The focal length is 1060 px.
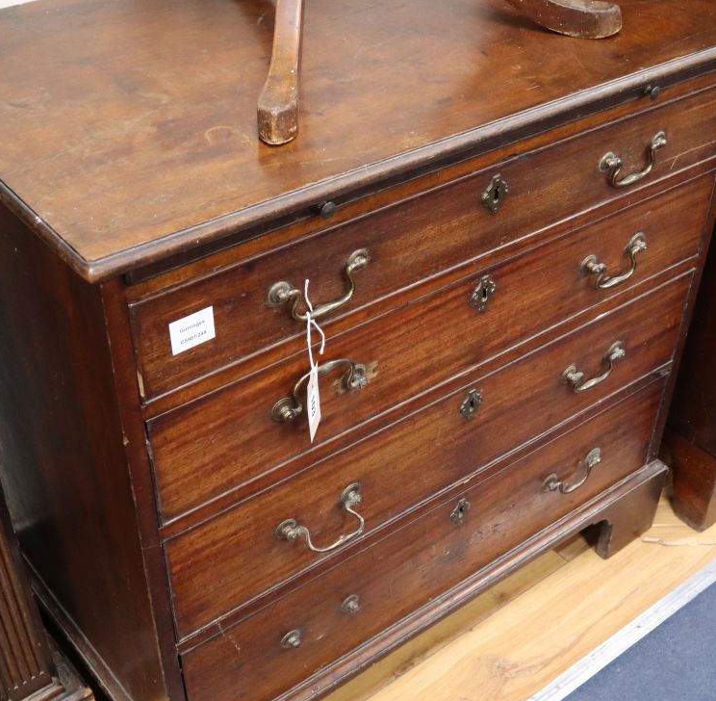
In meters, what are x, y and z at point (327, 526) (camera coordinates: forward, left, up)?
(1.28, 0.04, -0.21)

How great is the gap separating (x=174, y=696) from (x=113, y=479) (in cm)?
33

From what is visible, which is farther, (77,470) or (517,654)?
(517,654)

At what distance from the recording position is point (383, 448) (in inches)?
50.3

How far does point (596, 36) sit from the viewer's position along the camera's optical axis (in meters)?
1.24

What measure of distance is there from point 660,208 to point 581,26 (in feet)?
0.90

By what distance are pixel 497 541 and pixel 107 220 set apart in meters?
0.89

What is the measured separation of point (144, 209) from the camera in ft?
3.04

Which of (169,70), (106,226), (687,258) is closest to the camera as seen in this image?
(106,226)

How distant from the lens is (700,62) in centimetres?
122

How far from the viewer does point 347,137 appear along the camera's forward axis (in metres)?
1.04

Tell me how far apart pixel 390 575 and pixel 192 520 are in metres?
0.41

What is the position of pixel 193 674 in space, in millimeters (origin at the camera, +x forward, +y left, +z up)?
(1256, 196, -386)

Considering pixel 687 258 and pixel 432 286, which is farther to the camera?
pixel 687 258

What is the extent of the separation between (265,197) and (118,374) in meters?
0.21

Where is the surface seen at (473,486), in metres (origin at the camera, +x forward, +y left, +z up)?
(1.45, -0.16, -0.19)

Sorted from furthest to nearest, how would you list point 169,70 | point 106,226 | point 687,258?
point 687,258 → point 169,70 → point 106,226

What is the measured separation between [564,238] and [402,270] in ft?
0.85

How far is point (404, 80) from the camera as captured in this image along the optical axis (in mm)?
1140

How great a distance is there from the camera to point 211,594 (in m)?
1.20

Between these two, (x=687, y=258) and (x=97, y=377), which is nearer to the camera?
(x=97, y=377)

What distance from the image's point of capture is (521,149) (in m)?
1.14

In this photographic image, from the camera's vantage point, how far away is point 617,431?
1633 mm
